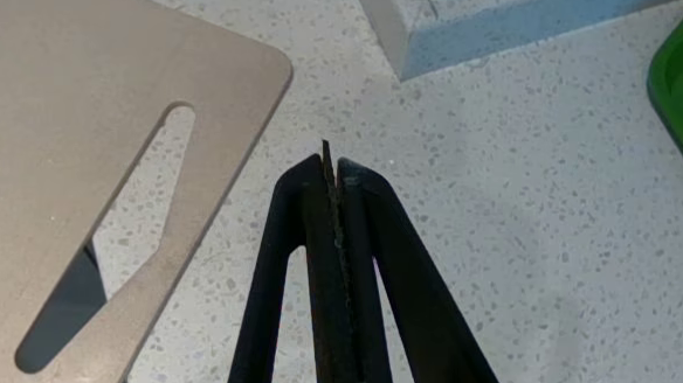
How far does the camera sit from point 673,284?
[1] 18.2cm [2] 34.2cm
[2] 34.2cm
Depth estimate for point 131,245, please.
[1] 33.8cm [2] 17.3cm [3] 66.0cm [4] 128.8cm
[1] 33.8cm
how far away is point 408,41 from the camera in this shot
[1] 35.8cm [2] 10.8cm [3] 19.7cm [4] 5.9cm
[1] 35.8cm
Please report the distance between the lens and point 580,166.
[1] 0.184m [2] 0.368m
[2] 0.368m
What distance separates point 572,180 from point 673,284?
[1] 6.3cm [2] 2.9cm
[1] 6.3cm
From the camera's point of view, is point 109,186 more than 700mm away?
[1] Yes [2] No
[2] No
